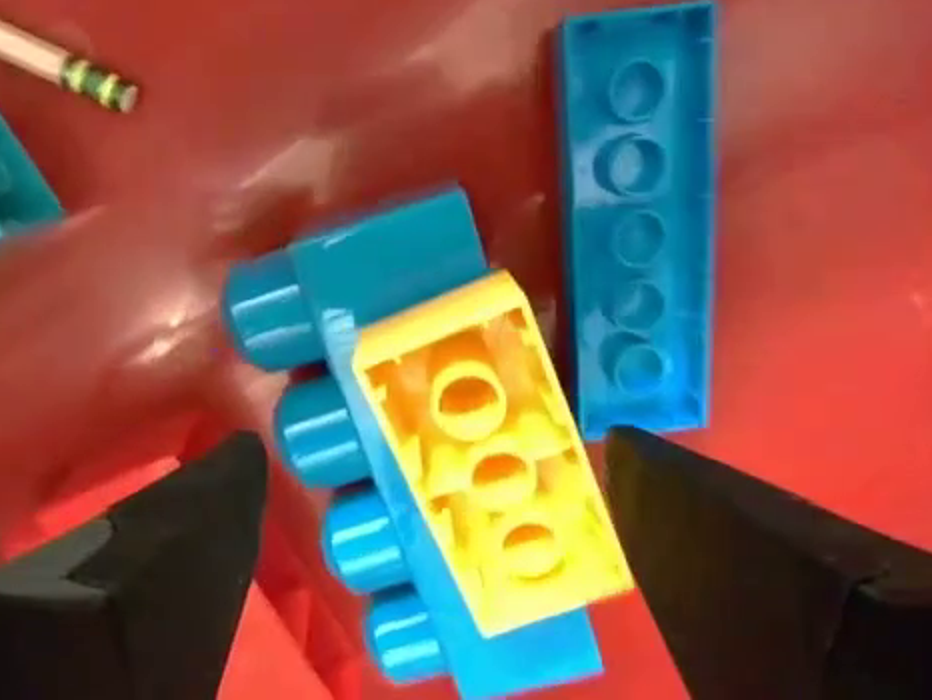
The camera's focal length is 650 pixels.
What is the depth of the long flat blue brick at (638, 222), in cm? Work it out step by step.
Physical span ≈ 3.3 cm
Opposite edges: (567, 222), (713, 222)
Span in pixels = 713 − 567 = 146 px
Distance from the camera = focal length × physical span / span in pixels = 650 × 3.3 / 146 = 14.7 cm
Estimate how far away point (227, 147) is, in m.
0.15
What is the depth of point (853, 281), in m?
0.17
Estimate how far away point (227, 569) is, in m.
0.08
